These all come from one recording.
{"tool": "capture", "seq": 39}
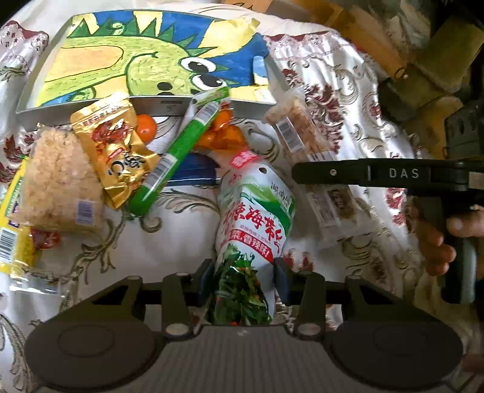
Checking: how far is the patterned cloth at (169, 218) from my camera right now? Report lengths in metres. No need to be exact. 0.18 m.
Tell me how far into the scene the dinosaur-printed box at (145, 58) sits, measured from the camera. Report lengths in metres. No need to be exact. 0.25 m or so.
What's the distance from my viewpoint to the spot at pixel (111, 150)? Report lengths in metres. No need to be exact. I'd say 0.17 m.
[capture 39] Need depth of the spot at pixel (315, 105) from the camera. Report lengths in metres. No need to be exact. Somewhere near 0.33 m.
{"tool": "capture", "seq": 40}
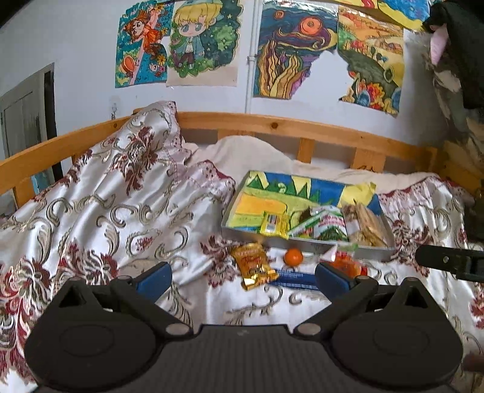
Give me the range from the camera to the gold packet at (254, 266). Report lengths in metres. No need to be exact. It's 0.36 m away.
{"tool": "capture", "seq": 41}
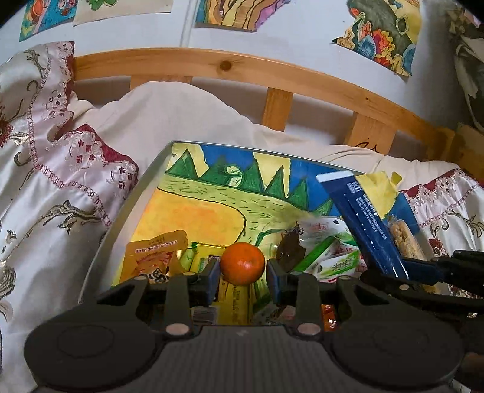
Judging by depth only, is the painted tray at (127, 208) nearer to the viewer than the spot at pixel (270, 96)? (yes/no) yes
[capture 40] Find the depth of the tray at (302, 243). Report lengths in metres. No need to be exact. Somewhere near 0.40 m.
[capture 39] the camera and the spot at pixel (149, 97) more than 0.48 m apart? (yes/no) no
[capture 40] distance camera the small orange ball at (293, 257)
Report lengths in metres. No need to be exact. I'd say 0.38 m.
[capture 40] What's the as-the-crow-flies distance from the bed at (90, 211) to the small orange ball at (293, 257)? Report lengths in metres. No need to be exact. Looks like 0.35 m.
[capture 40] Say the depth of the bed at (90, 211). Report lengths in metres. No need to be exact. Looks like 0.29 m.
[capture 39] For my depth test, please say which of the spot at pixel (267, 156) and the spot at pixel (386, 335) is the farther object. The spot at pixel (267, 156) lies farther out.
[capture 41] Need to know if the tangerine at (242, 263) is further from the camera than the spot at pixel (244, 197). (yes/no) no
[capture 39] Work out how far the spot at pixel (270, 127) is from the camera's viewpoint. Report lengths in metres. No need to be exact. About 0.29 m.
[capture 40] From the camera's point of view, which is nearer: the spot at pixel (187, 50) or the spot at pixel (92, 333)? That's the spot at pixel (92, 333).
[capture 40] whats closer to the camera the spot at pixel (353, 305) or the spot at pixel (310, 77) the spot at pixel (353, 305)
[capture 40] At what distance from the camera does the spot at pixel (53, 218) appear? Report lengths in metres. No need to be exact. Estimated at 0.25 m.
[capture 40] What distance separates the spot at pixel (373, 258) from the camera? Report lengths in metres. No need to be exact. Somewhere near 0.38 m.
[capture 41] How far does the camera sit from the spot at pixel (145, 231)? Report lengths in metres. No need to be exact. I'd say 0.21 m.
